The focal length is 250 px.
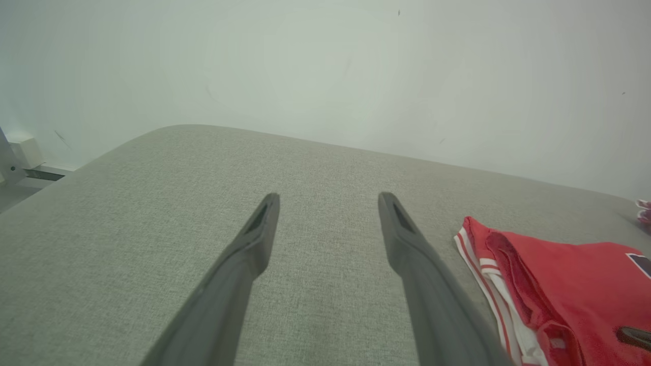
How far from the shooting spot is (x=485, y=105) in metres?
0.57

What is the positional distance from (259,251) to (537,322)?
0.22 metres

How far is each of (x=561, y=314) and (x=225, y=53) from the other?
0.67 m

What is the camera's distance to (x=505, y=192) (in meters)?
0.39

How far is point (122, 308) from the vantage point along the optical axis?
171 mm

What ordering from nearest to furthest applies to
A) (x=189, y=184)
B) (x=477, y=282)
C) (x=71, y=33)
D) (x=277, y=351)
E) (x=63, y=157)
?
(x=277, y=351) → (x=477, y=282) → (x=189, y=184) → (x=71, y=33) → (x=63, y=157)

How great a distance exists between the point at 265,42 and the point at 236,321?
582mm

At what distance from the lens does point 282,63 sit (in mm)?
538

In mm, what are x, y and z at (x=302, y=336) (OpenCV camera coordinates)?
(-17, 102, 175)

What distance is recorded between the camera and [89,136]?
0.64m

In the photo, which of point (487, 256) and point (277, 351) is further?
point (487, 256)

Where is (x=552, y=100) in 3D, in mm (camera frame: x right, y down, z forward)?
(527, -218, 551)

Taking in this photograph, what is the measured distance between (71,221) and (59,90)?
616 millimetres

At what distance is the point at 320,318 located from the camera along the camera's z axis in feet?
0.61

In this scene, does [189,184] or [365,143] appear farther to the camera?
[365,143]

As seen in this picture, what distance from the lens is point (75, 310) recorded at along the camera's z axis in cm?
16.5

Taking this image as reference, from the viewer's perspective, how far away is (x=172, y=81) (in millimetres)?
561
